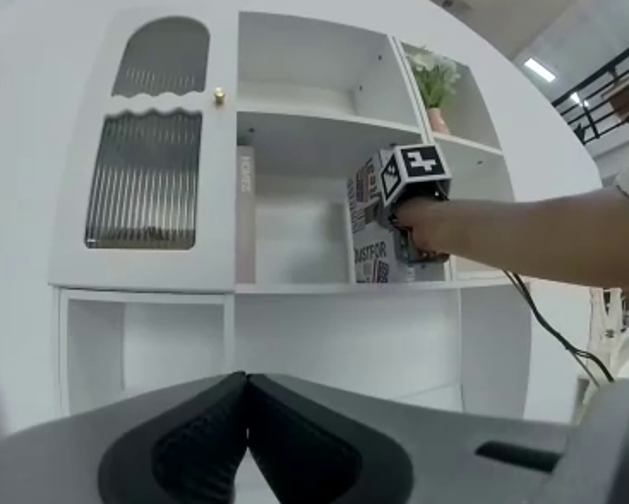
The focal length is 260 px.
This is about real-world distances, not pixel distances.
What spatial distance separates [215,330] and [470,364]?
73.7 centimetres

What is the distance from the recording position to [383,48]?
1.981ft

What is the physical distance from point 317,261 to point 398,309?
26.1 cm

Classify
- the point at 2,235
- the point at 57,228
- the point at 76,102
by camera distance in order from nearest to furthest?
the point at 57,228 → the point at 2,235 → the point at 76,102

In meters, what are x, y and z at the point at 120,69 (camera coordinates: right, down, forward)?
(-0.342, -0.358, 0.336)

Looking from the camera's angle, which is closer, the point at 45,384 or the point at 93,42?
the point at 45,384

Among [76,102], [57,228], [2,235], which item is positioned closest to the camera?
[57,228]

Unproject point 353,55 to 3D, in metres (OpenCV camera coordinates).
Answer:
(0.136, -0.535, 0.634)

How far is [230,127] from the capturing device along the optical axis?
38.1 centimetres

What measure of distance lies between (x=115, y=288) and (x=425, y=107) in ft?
2.693

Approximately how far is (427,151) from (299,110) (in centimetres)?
23.4

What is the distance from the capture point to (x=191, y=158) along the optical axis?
0.356m

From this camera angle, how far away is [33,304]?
1.312 feet

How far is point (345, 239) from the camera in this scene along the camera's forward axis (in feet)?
2.261

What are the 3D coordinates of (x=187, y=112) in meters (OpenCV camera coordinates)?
(-0.200, -0.239, 0.364)

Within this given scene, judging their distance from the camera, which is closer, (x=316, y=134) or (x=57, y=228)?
(x=57, y=228)

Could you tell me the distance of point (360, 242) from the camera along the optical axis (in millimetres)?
591

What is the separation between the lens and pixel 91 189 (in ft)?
0.970

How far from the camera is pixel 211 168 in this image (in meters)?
0.361

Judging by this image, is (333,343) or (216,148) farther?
(333,343)

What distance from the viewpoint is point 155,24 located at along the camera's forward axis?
37.0 cm

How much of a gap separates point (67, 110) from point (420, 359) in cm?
126.2

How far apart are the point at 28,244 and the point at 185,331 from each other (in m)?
0.502
